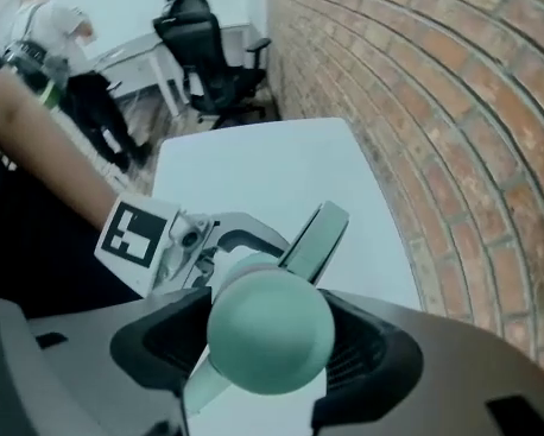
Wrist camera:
Prompt: What's the camera depth reading for the spot at pixel column 419, row 146?
Response: 28.4 centimeters.

Prompt: In terms of distance to the camera, which is greater: the spot at pixel column 157, row 193 or the spot at pixel column 118, row 251?
Response: The spot at pixel column 157, row 193.

Prompt: Could you check if the spot at pixel column 127, row 256 is closer to the camera than 6.8 centimeters?
Response: No.

Prompt: Looking at this photo, what's the depth of the spot at pixel column 293, row 214?
Response: 40.6 centimeters.

Prompt: So how far is the spot at pixel column 285, row 96 from the spot at pixel column 419, row 146?
Response: 119.4 centimeters.

Prompt: Check if the spot at pixel column 285, row 96 is closer to camera than the spot at pixel column 136, row 130.
Response: Yes.

